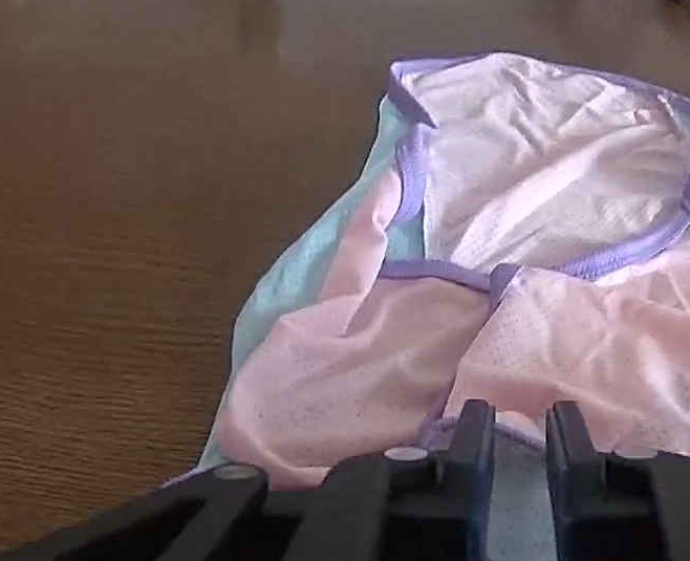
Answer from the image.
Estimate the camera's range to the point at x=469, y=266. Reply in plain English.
Along the camera's viewing axis, the point at x=469, y=266 is 32.0 cm out.
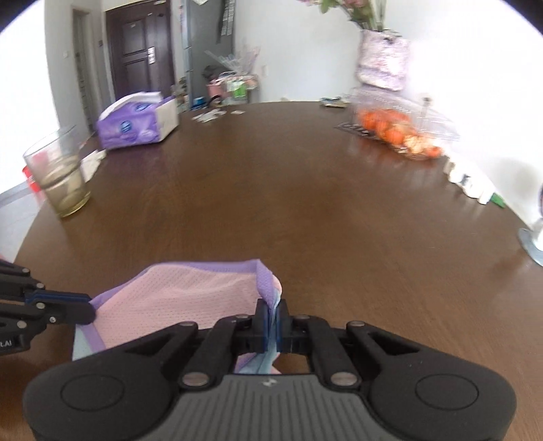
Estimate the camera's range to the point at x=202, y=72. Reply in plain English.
Along the camera's viewing axis, the point at x=202, y=72 is 222.4 cm out.
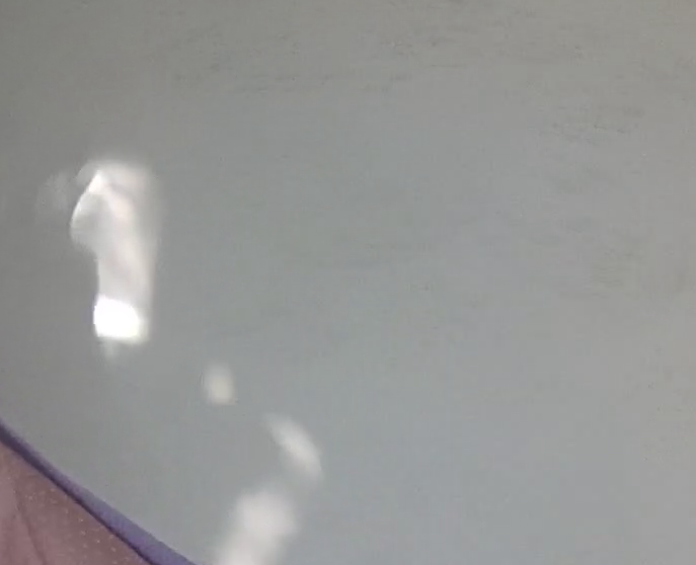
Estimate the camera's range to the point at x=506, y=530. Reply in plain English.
Along the camera's viewing axis, the point at x=506, y=530 is 66.1 cm out.
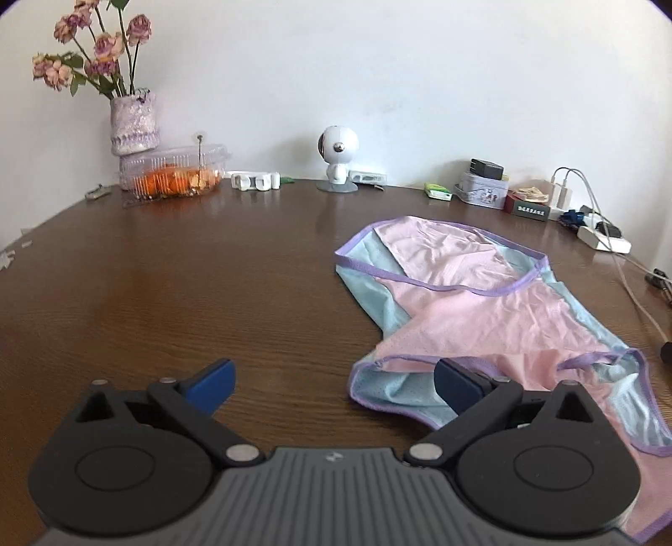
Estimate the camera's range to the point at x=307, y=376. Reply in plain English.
Along the camera's viewing axis, the point at x=307, y=376 is 21.4 cm out.
